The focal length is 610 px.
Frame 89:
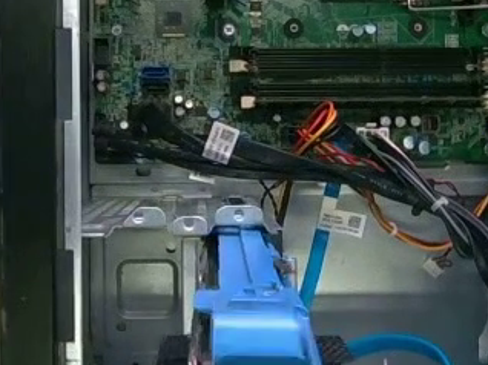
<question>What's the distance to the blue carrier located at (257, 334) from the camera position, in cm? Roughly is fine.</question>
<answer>12</answer>
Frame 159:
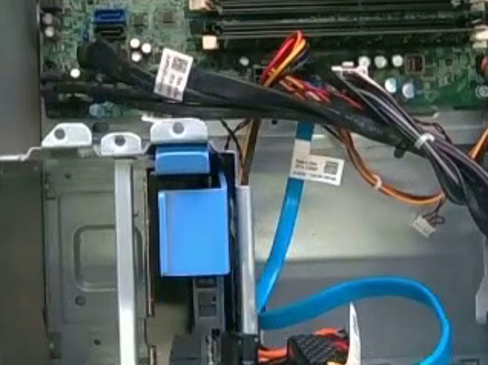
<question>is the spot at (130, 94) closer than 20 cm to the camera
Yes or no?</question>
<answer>No.</answer>
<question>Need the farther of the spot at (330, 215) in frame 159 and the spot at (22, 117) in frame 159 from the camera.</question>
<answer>spot at (330, 215) in frame 159</answer>
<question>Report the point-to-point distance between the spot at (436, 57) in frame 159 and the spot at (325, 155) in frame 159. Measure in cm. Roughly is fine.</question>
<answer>9</answer>
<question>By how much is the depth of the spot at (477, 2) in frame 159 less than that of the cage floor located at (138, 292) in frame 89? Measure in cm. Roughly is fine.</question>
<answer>6</answer>
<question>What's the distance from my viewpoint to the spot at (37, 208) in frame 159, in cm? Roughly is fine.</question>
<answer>32</answer>
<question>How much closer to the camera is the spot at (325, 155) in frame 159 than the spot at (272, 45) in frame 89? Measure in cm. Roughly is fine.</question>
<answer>6</answer>
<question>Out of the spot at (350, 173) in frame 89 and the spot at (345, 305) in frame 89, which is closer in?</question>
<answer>spot at (350, 173) in frame 89</answer>
